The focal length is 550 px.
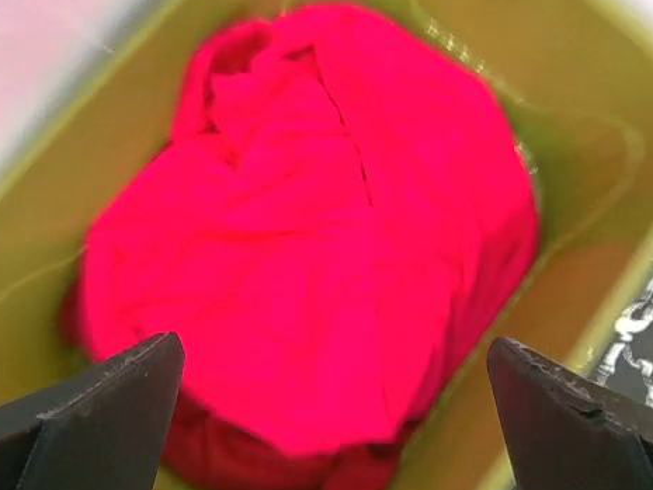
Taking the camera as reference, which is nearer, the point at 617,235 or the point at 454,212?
the point at 617,235

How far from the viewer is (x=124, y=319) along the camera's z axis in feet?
1.10

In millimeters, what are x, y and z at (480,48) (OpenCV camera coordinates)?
(107, -136, 383)

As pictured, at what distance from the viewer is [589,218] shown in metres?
0.35

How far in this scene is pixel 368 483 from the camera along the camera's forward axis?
0.33 metres

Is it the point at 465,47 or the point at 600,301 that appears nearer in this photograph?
the point at 600,301

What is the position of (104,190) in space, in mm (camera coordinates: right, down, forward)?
(-125, -31, 314)

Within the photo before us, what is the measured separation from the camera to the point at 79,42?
0.25 m

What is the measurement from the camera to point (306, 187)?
14.14 inches

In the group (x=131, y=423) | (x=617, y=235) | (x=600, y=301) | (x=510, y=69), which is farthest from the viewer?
(x=510, y=69)

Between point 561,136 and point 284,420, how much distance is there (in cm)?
26.9

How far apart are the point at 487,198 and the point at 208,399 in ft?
0.76

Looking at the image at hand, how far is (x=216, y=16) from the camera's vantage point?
0.31m

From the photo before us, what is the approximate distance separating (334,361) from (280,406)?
0.142 ft

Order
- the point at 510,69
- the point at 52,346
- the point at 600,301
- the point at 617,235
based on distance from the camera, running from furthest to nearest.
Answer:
the point at 510,69 → the point at 52,346 → the point at 617,235 → the point at 600,301

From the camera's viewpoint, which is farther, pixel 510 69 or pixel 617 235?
pixel 510 69

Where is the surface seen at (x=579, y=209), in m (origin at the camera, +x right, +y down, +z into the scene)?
(0.171, -0.024, 0.367)

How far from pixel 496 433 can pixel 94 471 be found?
0.22m

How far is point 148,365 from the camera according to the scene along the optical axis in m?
0.12

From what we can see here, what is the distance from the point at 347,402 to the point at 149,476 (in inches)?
8.57

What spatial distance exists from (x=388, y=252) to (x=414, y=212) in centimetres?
3.5

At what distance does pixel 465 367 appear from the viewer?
35.4 centimetres

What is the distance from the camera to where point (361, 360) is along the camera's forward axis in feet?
1.11
